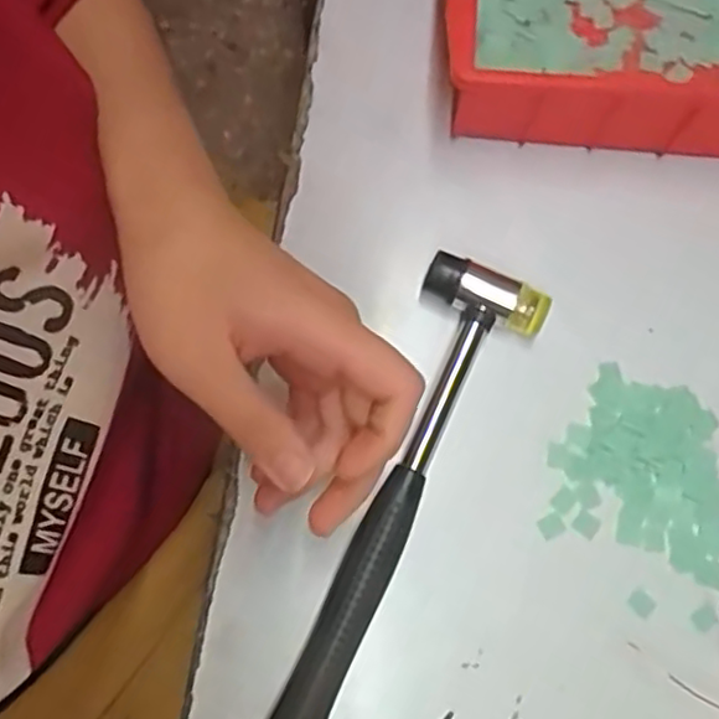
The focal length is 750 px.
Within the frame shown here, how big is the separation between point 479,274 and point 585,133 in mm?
95

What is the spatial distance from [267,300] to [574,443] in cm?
18.5

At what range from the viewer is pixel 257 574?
13.65 inches

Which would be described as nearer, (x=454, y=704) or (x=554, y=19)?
(x=454, y=704)

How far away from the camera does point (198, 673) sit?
13.19 inches

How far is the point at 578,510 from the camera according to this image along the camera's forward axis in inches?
13.91

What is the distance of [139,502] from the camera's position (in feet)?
1.38

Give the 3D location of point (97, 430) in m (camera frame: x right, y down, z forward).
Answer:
(-0.102, 0.028, 0.291)

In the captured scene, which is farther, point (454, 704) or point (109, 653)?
point (109, 653)

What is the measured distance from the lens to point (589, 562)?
0.35 metres

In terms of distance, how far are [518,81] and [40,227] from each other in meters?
0.21

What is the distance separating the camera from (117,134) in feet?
0.93

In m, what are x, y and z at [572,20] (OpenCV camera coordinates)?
(0.114, -0.181, 0.400)

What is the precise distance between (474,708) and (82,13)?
345 millimetres

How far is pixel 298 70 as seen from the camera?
3.997ft

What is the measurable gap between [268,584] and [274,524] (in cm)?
2.7

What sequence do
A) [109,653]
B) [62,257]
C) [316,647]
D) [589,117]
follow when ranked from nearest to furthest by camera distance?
[62,257] < [316,647] < [589,117] < [109,653]

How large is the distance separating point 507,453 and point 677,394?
3.52 inches

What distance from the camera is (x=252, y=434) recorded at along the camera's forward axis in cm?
25.0

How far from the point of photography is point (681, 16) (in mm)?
402

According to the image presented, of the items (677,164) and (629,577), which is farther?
(677,164)

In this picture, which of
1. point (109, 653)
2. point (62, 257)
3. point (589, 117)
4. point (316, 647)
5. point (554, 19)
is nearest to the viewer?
point (62, 257)

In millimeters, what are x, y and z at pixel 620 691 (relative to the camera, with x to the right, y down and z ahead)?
(118, 150, 335)
